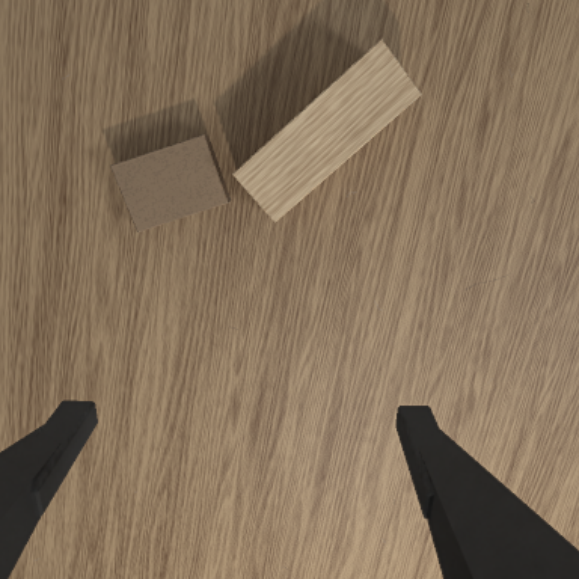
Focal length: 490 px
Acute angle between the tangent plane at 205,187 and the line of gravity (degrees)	90
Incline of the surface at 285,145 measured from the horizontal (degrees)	0
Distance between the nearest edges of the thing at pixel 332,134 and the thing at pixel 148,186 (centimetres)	1.0
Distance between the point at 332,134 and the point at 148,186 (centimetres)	11.9
